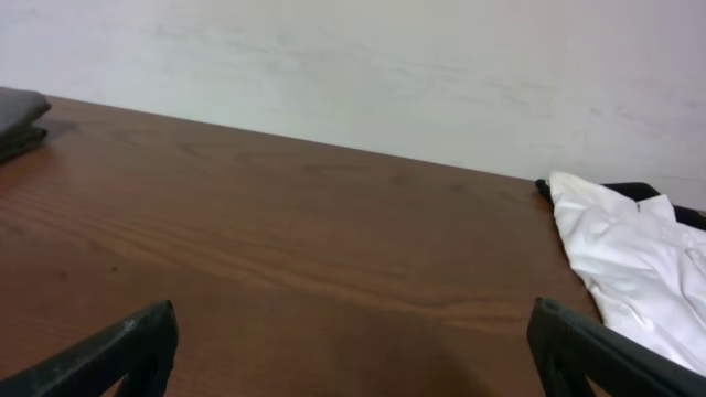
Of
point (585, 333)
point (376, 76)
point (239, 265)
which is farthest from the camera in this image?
point (376, 76)

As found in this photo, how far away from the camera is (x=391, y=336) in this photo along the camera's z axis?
29.4 centimetres

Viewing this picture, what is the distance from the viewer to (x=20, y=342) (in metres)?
0.251

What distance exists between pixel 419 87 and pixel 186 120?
40.9cm

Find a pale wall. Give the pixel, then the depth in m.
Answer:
[353, 66], 0.554 m

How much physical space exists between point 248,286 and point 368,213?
7.18 inches

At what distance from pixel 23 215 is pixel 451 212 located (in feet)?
1.595

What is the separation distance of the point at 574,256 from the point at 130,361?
1.444 feet

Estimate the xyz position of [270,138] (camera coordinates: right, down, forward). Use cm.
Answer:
(-13.5, -10.0, 61.4)

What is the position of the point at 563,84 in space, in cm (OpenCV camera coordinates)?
(31.0, -16.4, 51.6)

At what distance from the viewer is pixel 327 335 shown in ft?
0.944

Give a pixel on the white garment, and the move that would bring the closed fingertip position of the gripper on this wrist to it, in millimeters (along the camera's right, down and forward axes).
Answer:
(633, 265), offset (299, 37, 278)

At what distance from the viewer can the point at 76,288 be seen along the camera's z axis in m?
0.296

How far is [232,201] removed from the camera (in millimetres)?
436

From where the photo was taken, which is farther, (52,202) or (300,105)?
(300,105)

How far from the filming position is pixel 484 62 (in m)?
0.520

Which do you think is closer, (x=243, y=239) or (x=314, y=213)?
(x=243, y=239)

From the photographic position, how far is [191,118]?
64.4cm

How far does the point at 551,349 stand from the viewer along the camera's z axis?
0.084 meters
